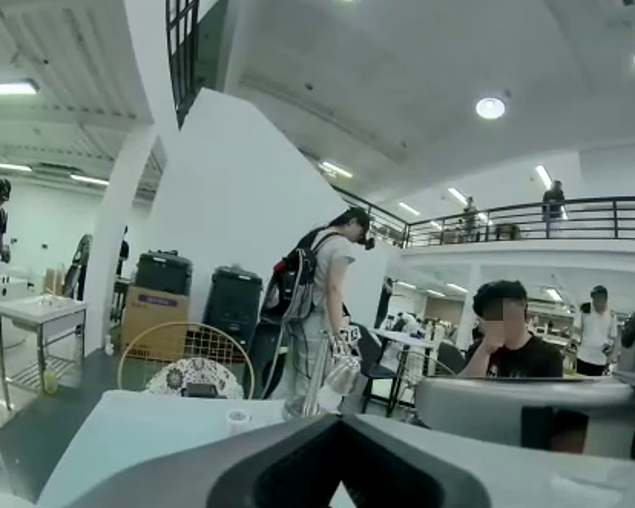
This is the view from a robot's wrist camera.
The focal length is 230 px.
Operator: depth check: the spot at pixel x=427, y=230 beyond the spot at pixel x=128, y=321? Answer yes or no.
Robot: Yes
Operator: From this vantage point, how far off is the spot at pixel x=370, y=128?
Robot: 5.38 m
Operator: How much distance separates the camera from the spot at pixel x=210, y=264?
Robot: 2.84 m
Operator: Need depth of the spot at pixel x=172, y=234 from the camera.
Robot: 2.72 m
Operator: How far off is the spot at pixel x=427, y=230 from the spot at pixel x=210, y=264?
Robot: 4.76 m
